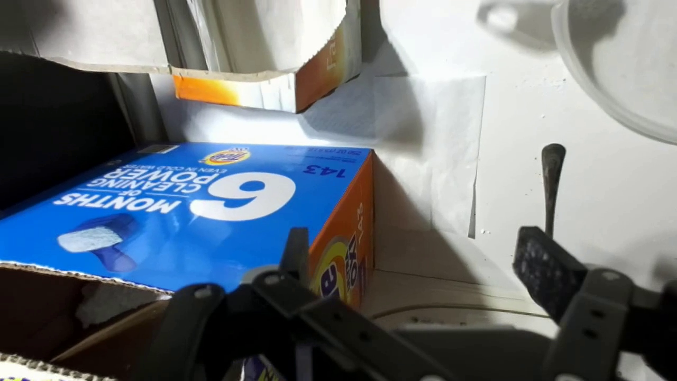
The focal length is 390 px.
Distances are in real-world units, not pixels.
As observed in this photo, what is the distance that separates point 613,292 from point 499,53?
267 mm

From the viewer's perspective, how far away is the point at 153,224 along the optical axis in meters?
0.28

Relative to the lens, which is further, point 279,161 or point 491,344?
point 279,161

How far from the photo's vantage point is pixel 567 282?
0.13m

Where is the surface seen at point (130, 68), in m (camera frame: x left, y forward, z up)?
(0.161, 0.297, 0.095)

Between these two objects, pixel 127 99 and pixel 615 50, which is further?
pixel 127 99

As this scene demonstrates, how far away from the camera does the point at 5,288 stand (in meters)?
0.34

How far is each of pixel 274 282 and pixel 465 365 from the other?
0.186ft

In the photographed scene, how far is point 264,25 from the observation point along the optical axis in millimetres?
324

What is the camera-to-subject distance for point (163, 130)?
0.47 m

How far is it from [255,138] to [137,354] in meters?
0.25

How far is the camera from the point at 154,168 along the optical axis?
385 mm

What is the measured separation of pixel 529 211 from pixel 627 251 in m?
0.10

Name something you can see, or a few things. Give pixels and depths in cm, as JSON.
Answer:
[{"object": "thin white sheet", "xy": [454, 147], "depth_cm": 37.3}]

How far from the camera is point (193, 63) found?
304 millimetres

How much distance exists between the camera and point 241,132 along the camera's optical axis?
0.44 meters

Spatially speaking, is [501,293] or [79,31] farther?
[501,293]

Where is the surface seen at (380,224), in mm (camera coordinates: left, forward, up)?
(-45, 438, -35)
